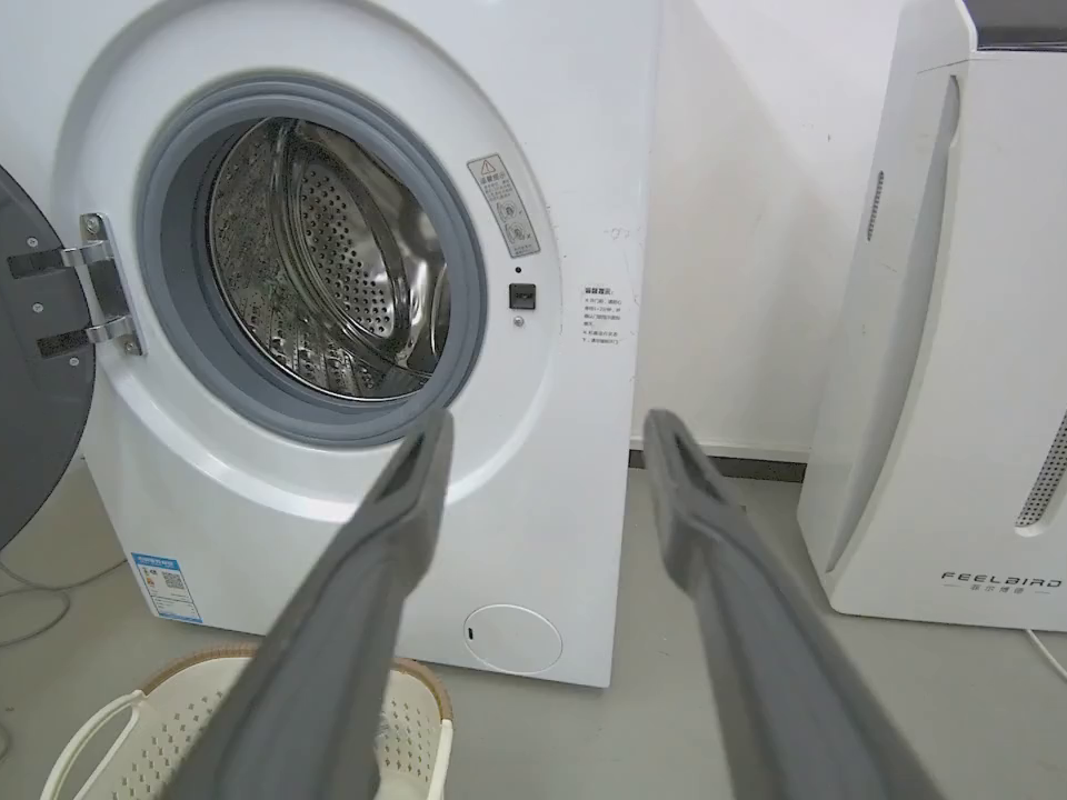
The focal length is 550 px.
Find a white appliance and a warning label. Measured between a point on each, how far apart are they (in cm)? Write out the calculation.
White appliance: at (1037, 398), depth ≈ 54.3 cm
Warning label: at (489, 170), depth ≈ 41.8 cm
Offset in the image plane ≈ 57.2 cm
Depth offset = 54.3 - 41.8 = 12.5 cm
Straight-line distance = √(offset in the image plane² + depth offset²) = √(57.2² + 12.5²) = 58.5 cm
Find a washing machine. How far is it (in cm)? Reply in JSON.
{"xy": [271, 237], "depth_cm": 82.6}
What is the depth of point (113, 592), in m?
0.79
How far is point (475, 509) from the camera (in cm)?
53.8
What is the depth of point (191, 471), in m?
0.58
